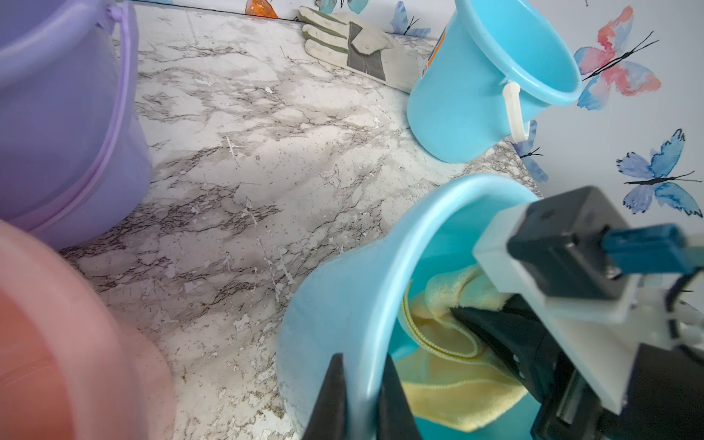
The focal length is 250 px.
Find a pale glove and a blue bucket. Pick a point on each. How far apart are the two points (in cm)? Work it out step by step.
Pale glove: at (348, 43), depth ≈ 47.7 cm
Blue bucket: at (463, 92), depth ≈ 34.1 cm
Gap in the image plane ≈ 22.6 cm
Depth gap = 47.7 - 34.1 = 13.6 cm
Straight-line distance = √(gap in the image plane² + depth gap²) = √(22.6² + 13.6²) = 26.4 cm
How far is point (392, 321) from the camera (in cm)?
7.1
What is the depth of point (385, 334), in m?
0.069
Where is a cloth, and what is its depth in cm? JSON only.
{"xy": [480, 395], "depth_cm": 16.6}
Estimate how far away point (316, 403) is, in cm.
6.6
